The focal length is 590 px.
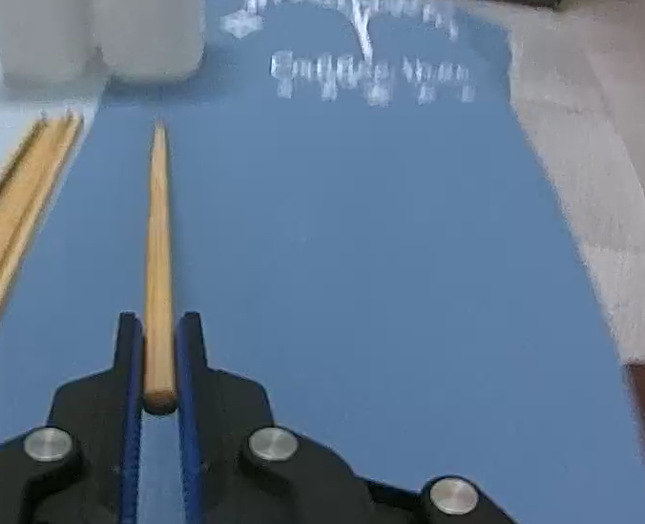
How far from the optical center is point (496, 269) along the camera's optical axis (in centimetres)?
25.1

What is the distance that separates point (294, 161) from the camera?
29.5cm

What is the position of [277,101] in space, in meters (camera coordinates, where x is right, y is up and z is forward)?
(-0.025, 0.093, 0.333)

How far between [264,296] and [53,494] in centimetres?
16.7

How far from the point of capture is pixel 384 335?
8.80 inches

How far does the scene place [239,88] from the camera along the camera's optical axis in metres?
0.34

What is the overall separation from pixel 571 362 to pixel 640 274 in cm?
92.0

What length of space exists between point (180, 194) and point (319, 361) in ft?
0.37

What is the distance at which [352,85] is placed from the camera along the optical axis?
0.35 m

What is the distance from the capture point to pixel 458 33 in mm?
415

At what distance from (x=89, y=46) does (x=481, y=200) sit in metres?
0.27

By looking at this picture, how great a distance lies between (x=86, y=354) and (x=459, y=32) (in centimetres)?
35.4

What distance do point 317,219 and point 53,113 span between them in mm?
178

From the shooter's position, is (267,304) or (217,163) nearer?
(267,304)

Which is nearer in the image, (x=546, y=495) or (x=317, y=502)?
(x=317, y=502)

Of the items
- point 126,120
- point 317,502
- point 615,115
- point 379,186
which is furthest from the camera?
point 615,115

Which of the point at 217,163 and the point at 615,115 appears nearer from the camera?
the point at 217,163

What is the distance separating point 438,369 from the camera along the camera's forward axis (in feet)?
0.70

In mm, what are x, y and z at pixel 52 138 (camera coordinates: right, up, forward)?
(-147, 67, 292)

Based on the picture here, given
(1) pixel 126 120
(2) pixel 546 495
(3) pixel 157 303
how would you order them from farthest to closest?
1. (1) pixel 126 120
2. (2) pixel 546 495
3. (3) pixel 157 303

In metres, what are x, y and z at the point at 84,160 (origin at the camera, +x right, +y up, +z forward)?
(-0.124, 0.053, 0.285)

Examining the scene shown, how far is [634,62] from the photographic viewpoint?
5.247 ft

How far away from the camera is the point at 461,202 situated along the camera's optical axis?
11.04 inches
